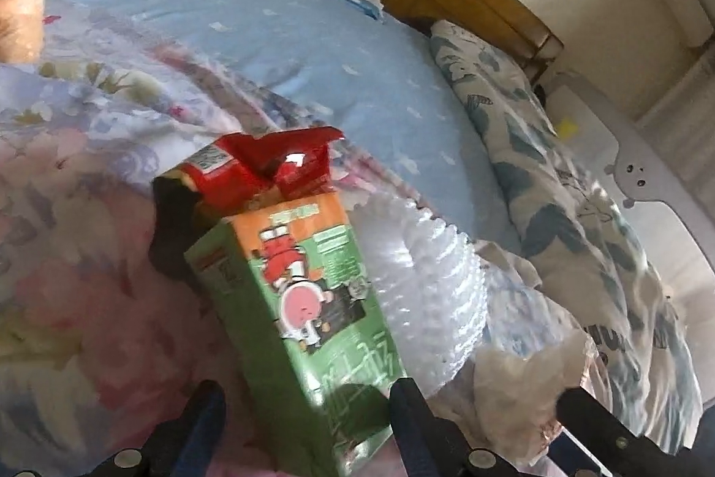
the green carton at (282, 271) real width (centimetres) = 5.0
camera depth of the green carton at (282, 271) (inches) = 4.1
